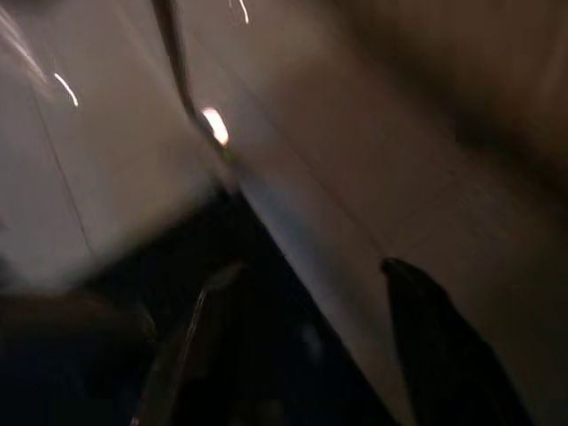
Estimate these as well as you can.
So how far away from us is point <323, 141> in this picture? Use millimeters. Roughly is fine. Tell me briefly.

914 mm, roughly.

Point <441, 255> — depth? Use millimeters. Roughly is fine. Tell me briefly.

The camera is 800 mm from point <441, 255>.

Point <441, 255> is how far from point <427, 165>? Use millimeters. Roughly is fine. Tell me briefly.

approx 220 mm

